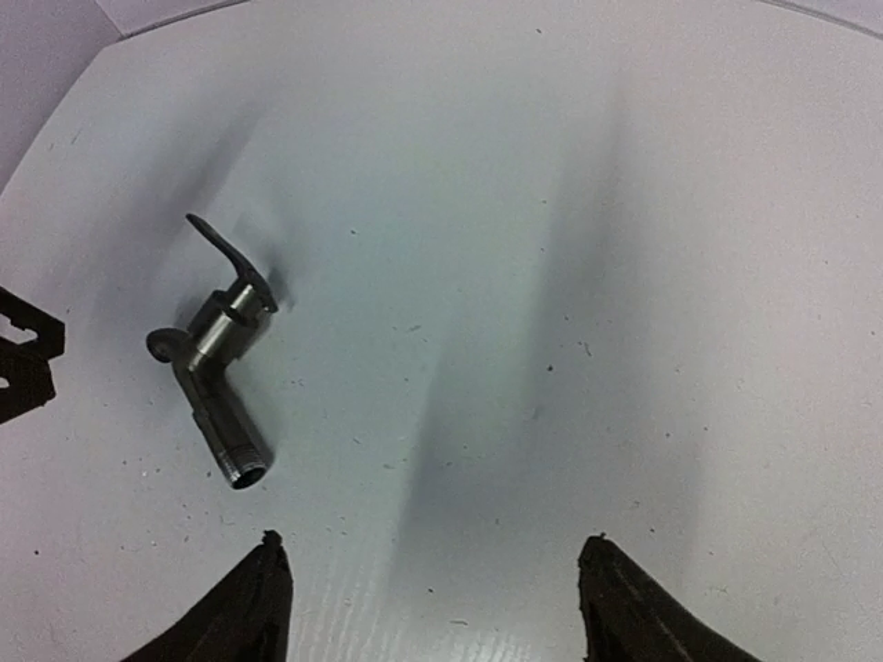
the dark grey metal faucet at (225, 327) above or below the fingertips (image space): Above
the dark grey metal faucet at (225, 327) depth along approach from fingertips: 135 mm
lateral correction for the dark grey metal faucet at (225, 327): Left
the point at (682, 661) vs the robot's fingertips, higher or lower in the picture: Lower
